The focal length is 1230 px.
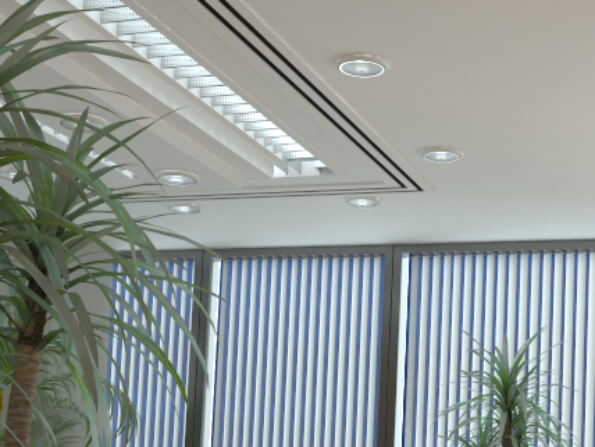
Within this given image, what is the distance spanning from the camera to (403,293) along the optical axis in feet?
29.2

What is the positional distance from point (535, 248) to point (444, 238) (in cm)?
65

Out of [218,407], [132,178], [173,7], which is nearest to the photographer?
[173,7]

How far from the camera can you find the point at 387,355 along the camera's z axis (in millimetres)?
8754

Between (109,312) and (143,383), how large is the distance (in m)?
0.61

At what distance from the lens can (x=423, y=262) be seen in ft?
29.4

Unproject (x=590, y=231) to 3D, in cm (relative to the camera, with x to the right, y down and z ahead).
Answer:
(196, 5, 819)

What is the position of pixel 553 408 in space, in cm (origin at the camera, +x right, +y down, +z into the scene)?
(178, 127, 833)

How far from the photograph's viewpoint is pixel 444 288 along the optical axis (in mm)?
8846

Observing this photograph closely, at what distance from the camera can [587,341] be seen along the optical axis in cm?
840

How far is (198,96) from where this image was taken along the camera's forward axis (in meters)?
6.03

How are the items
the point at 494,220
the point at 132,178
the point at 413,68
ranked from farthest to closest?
the point at 494,220 > the point at 132,178 > the point at 413,68

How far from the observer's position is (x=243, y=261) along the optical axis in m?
9.47

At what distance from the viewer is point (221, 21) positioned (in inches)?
200

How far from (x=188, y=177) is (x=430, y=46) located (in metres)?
1.90

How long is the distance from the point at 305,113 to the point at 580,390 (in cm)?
331

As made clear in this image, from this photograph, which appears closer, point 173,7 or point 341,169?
point 173,7

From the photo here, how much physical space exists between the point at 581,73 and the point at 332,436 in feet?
14.1

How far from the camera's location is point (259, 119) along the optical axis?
20.8 ft

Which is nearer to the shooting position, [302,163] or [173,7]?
[173,7]

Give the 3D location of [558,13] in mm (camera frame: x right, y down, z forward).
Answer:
(998, -795, 4774)

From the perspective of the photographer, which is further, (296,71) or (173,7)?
(296,71)

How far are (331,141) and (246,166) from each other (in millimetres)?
509
